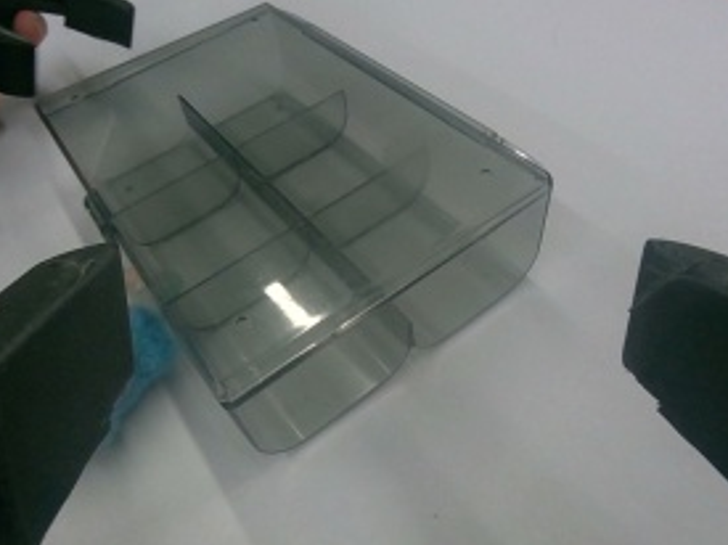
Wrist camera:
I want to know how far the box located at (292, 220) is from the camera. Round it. about 24 centimetres
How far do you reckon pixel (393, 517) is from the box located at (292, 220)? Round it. about 13 centimetres
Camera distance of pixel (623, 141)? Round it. about 26 centimetres
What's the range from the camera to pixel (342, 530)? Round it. about 17 centimetres
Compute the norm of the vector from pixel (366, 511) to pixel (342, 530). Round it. about 1 centimetre
